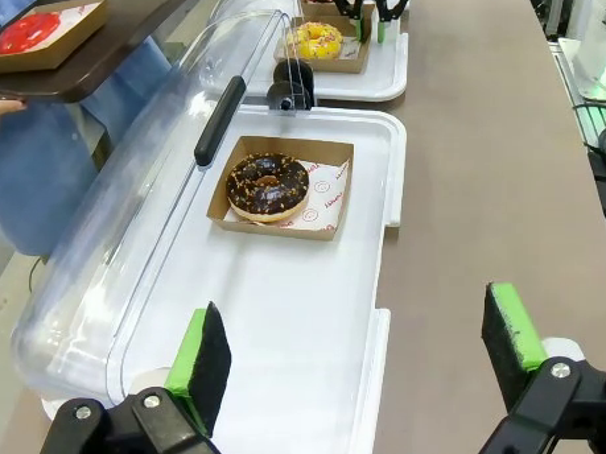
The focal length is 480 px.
How far is the chocolate donut located at (268, 182) from me, looking through this camera? I'd estimate 54.3 centimetres.
will need to grip the chocolate donut located at (268, 182), how wide is it Somewhere near 9.3 centimetres.
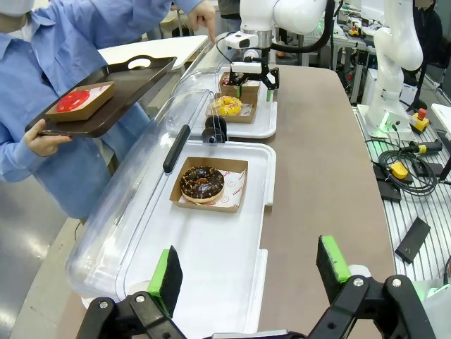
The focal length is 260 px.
How far is the chocolate donut from me, looking through this camera? I'd estimate 54.3 centimetres.
